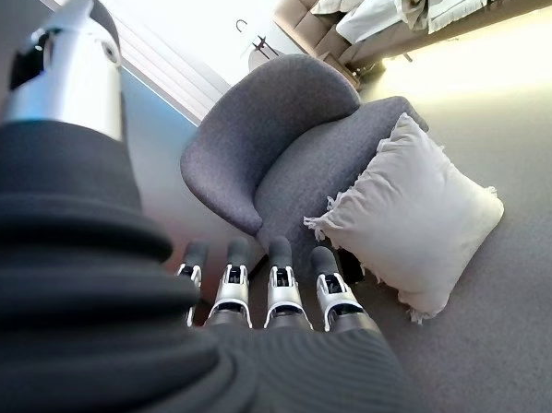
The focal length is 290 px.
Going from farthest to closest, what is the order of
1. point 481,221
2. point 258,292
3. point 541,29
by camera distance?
1. point 258,292
2. point 541,29
3. point 481,221

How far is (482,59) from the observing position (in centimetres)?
138.8

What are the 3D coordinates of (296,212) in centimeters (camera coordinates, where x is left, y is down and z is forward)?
(-6.2, 1.6, 90.5)

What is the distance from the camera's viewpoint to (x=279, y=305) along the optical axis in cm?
12.2

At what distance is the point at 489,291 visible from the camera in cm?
81.1

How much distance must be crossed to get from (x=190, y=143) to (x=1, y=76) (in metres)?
0.84

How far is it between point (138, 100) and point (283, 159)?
0.77 metres

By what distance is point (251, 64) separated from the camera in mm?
2231

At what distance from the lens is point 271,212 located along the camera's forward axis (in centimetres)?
103.1

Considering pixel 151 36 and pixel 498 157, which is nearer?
pixel 498 157

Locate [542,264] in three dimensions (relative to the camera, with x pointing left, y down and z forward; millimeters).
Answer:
(-621, 131, 766)

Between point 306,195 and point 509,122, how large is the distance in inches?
30.65

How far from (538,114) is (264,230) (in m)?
0.97

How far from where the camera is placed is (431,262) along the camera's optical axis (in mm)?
790

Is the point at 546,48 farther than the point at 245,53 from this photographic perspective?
No

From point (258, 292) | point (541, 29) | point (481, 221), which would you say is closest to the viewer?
point (481, 221)

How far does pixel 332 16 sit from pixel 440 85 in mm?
1290

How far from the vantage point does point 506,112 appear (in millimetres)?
1117

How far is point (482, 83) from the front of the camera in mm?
1302

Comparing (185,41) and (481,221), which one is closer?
(481,221)

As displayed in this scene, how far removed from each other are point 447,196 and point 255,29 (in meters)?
2.03

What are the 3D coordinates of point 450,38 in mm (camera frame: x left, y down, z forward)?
(-815, -802, 1410)

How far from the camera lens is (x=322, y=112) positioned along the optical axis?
1.17 m
